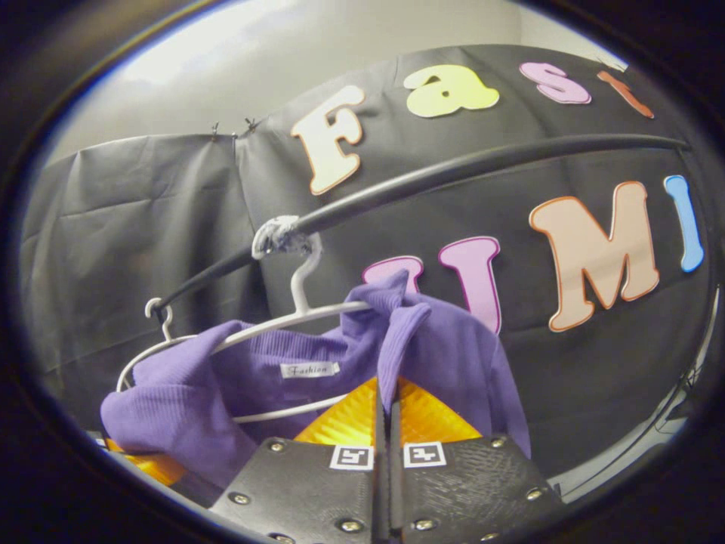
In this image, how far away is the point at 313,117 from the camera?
58.5 cm

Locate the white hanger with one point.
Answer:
(300,316)

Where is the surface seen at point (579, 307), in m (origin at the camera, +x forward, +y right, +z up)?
(0.342, 0.442, -0.081)

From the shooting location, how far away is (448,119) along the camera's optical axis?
17.26 inches

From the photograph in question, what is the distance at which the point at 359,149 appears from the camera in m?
0.535

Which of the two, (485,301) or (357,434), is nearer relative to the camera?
(357,434)

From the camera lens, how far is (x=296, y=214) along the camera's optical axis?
2.050 ft

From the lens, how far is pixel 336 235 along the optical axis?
22.95 inches

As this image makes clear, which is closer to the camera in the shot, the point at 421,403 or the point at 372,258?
the point at 421,403

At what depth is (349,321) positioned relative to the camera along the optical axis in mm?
216

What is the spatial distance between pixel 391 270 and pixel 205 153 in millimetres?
748

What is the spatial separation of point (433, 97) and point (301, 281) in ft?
2.012

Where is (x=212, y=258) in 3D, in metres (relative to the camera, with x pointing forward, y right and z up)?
(0.525, -0.379, 0.042)

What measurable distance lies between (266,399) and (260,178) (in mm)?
702

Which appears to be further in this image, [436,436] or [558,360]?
[558,360]

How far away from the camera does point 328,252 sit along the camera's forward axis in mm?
595

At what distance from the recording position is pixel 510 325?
423 millimetres

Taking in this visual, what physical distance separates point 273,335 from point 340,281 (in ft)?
1.294
